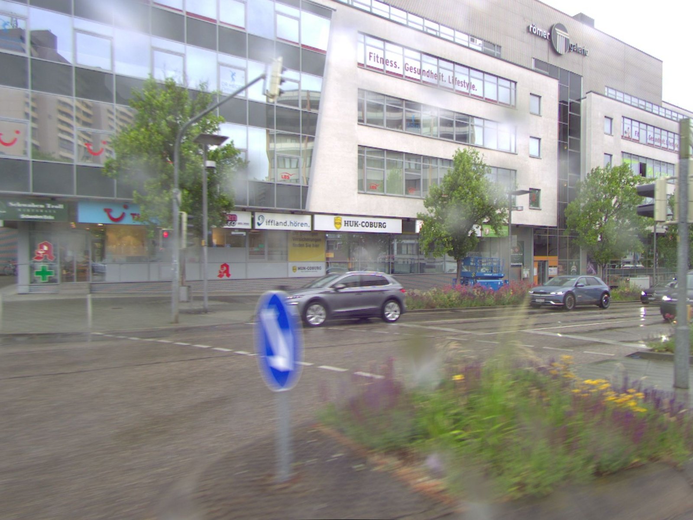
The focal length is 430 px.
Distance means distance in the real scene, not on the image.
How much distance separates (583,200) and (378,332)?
1517 inches

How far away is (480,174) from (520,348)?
79.6 feet

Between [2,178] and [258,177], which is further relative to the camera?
[258,177]

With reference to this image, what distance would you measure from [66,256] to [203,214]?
33.6 ft

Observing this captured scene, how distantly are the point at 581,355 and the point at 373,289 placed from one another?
6.65 m

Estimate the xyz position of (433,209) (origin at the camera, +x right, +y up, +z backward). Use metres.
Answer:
(5.37, 2.99, -26.20)

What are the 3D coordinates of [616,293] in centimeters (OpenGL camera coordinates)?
(1753, -210, -2756)

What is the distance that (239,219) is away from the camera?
2371 centimetres

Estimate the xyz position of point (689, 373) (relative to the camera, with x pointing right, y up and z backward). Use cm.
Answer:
(533, -170, -657)

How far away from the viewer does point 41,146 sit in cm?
1872

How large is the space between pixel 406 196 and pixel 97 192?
18.5 metres

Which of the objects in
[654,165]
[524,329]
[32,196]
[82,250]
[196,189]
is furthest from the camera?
[654,165]

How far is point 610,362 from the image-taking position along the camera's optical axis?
7149 mm

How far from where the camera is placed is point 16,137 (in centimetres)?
1838

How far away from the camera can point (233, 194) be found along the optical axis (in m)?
20.6

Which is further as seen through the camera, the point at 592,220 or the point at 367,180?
the point at 592,220

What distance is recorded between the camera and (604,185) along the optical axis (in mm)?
35448

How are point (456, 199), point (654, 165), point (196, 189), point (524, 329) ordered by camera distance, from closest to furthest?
point (524, 329)
point (196, 189)
point (456, 199)
point (654, 165)

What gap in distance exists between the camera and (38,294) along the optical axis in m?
19.7

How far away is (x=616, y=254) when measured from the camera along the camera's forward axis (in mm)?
37735

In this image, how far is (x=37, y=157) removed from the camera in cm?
1868

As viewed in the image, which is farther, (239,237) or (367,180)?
(367,180)

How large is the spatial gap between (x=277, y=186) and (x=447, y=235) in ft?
35.5
